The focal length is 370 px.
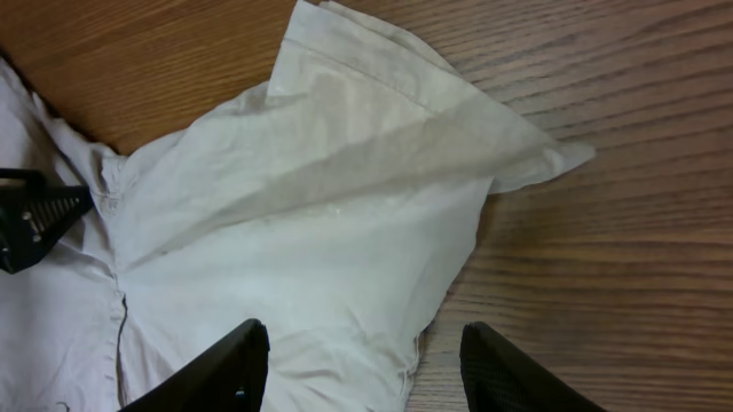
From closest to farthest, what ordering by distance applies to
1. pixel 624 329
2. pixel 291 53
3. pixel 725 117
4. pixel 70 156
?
1. pixel 725 117
2. pixel 624 329
3. pixel 291 53
4. pixel 70 156

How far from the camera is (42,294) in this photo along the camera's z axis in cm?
40.4

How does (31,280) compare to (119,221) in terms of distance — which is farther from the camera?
(31,280)

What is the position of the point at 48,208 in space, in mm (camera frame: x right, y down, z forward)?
(-258, 4, 302)

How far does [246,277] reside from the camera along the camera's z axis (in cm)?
30.1

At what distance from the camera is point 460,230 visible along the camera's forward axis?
0.790ft

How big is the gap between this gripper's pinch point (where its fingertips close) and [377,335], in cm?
18.4

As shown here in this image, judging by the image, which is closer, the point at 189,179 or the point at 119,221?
the point at 189,179

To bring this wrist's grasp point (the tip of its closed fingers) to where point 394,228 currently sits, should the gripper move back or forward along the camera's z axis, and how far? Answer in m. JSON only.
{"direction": "forward", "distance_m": 0.157}

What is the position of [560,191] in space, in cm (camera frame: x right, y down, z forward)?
(11.8, -0.8, 22.2)

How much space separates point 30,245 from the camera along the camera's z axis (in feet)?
0.950

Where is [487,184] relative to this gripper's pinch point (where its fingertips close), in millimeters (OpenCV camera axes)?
(78, -47, 137)

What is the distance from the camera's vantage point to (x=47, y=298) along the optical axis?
0.402m

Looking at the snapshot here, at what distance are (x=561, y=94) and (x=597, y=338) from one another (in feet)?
0.485

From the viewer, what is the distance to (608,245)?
216 mm

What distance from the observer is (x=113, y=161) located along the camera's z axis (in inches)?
13.42

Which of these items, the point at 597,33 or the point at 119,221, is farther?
the point at 119,221

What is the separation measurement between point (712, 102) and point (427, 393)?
24.3 centimetres

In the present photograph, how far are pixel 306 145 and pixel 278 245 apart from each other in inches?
3.08

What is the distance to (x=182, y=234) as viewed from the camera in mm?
312

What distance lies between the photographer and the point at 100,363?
0.380 meters

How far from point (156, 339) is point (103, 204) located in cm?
13.6

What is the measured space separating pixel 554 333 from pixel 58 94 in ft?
1.602

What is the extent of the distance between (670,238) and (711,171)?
4.0 centimetres

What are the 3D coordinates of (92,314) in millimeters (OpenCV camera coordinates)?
(-279, 113, 379)

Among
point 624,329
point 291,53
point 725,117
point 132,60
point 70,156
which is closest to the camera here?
point 725,117

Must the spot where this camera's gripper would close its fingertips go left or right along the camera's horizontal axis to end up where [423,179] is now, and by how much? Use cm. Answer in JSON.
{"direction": "right", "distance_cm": 4.0}
